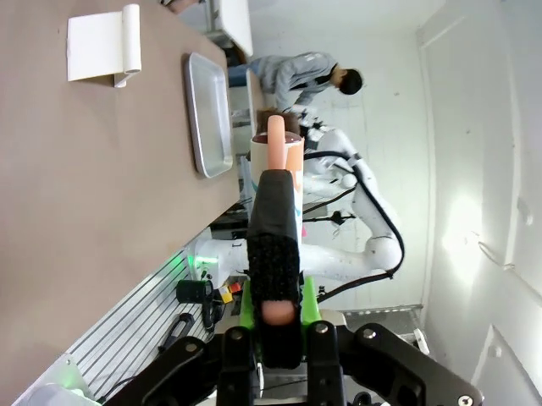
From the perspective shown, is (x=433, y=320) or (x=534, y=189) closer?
(x=534, y=189)

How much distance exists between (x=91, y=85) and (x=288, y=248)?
459 mm

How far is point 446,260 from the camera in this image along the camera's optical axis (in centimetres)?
352.0

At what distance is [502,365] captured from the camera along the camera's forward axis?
2047 millimetres

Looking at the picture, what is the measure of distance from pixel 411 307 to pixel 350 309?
3.382ft

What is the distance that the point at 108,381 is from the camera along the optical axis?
53.4cm

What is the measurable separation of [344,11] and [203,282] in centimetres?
337.1

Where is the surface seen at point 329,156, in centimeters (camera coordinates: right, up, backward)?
(17.4, 21.1, -99.6)

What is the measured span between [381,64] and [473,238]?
8.158ft

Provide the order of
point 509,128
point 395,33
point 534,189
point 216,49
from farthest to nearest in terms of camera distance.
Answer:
point 395,33, point 509,128, point 534,189, point 216,49

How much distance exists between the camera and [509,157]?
1.981 meters

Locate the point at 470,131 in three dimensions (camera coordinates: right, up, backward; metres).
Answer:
(1.954, 0.884, -2.577)

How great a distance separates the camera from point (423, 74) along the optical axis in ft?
11.407

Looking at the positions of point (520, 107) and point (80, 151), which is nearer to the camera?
point (80, 151)

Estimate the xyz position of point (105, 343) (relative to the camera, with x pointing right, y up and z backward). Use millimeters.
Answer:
(-374, -272, -557)

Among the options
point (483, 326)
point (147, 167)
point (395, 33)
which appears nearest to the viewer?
point (147, 167)

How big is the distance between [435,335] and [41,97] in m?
4.765

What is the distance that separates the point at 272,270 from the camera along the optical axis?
4.19 inches

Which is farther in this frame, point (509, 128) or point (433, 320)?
point (433, 320)

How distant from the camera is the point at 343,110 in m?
3.840

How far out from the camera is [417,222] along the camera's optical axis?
13.611 ft

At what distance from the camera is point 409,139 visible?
3807 millimetres

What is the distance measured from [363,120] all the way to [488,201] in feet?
6.601
